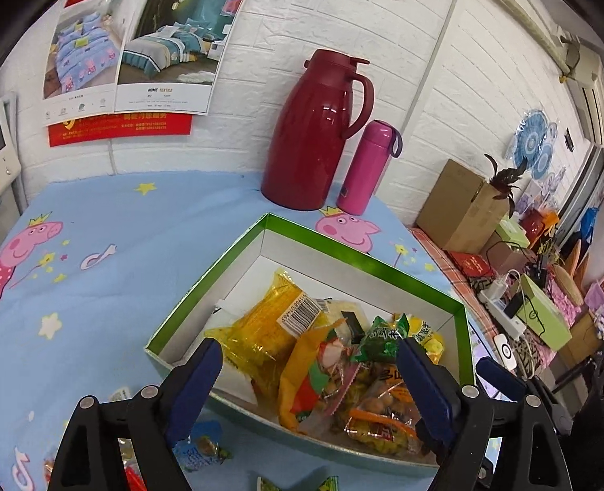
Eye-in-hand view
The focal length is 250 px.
### Please tell me the depth of the pink bottle near (369, 166) as seen from the camera.
A. 44.6 cm
B. 22.4 cm
A.

### Which object lies further away from the lens, the point at (271, 418) or the dark red thermos jug near (315, 134)?
A. the point at (271, 418)
B. the dark red thermos jug near (315, 134)
B.

### The point at (367, 156) is further than the point at (140, 254) by how much?
A. 10.7 cm
B. 5.2 cm
C. 15.3 cm
D. 7.5 cm
C.

